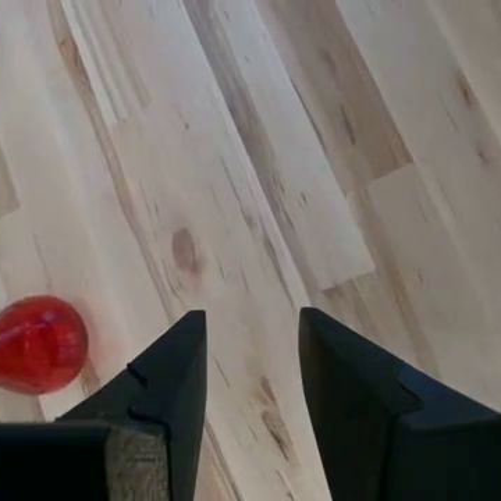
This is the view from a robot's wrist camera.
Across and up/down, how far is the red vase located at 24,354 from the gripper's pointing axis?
left by 0.128 m / down by 0.103 m

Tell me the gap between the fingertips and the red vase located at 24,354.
0.220 m

